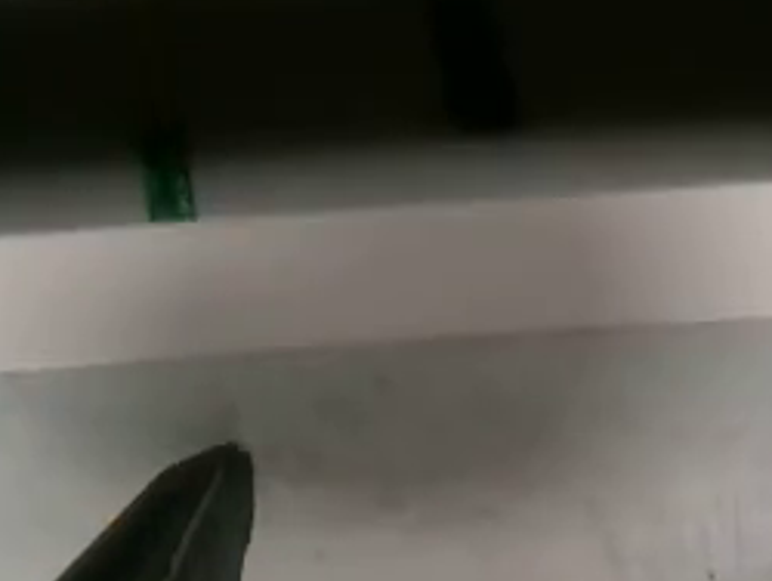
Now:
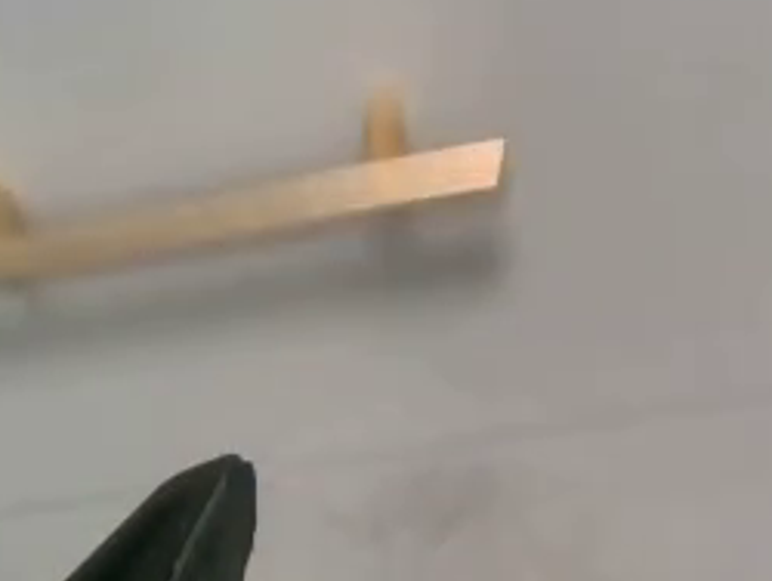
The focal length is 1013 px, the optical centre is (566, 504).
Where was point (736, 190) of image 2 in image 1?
out of view
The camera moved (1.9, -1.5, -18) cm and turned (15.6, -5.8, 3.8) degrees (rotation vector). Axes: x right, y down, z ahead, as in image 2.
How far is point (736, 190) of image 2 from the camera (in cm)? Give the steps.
Match in image 1: out of view, so can't triangulate
Estimated depth ~ 21.2 cm
